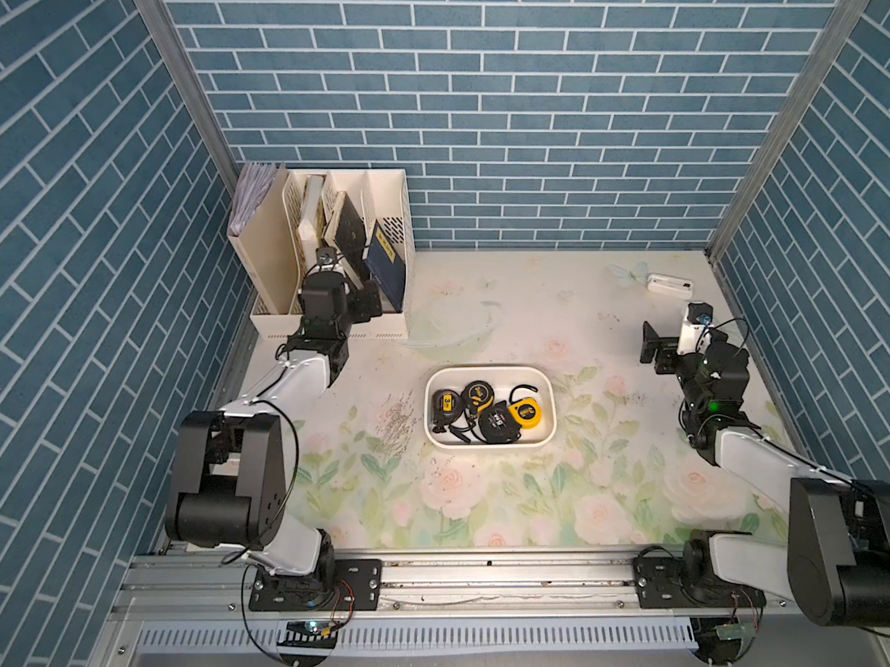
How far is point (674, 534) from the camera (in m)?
0.809
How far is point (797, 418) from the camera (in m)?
0.978
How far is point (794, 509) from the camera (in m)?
0.467
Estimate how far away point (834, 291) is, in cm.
86.3
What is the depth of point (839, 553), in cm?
43.0
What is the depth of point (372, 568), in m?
0.765
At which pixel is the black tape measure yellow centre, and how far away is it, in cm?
(477, 396), 93.3 cm
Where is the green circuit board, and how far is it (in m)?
(310, 629), 0.726 m
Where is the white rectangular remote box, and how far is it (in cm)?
(683, 288), 114.1 cm
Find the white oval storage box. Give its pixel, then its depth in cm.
(466, 406), 92.5 cm
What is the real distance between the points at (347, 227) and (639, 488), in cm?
78.5
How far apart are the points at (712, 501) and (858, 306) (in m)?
0.426
